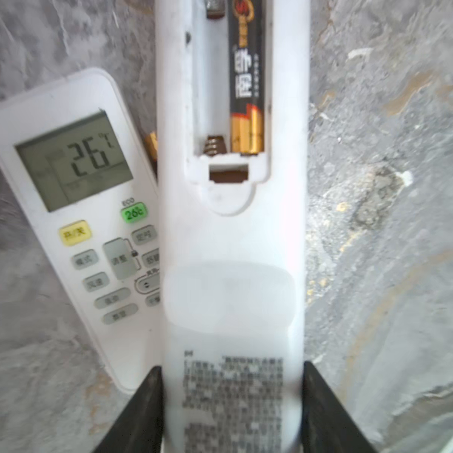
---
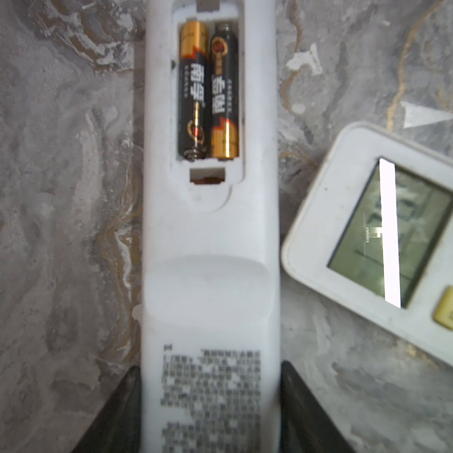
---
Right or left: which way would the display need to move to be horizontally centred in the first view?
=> right
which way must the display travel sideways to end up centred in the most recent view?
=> left
